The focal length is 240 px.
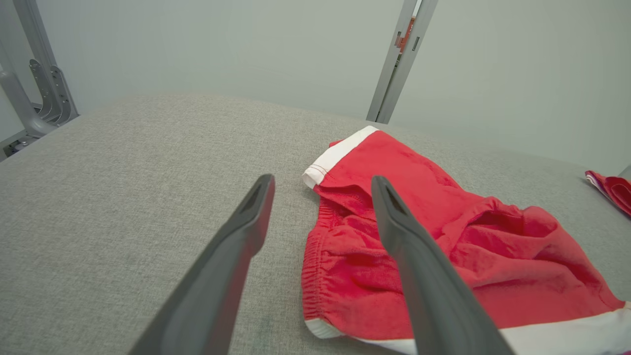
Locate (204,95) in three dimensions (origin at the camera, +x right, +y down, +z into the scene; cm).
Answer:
(-19.4, -12.7, 41.7)

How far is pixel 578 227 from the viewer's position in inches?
11.49

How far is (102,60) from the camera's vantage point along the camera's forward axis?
2.231ft

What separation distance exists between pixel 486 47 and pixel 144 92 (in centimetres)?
81.1

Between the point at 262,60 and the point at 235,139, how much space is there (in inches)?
17.91

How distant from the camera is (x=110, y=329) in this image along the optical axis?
0.454ft

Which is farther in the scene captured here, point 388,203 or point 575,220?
point 575,220

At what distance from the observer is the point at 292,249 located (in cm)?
19.8

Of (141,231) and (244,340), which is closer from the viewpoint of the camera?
(244,340)

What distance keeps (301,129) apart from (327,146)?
5.5cm

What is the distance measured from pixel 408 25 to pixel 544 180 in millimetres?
473

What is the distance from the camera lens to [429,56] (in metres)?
0.653

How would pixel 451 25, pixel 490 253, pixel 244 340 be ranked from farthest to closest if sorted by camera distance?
pixel 451 25
pixel 490 253
pixel 244 340

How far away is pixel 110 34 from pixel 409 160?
84.8 centimetres

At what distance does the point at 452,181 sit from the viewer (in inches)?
11.41

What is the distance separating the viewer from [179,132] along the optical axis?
30.1 cm

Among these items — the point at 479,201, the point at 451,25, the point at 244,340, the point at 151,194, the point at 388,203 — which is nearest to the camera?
the point at 388,203

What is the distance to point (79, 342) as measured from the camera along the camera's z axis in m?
0.130

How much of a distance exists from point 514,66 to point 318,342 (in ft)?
2.790

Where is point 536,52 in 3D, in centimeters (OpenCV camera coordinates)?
(60.6, -31.8, 63.1)

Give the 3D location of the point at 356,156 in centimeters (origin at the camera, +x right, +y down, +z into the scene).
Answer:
(4.5, -1.4, 26.2)

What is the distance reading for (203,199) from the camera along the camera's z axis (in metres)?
0.221

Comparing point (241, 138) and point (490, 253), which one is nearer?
point (490, 253)
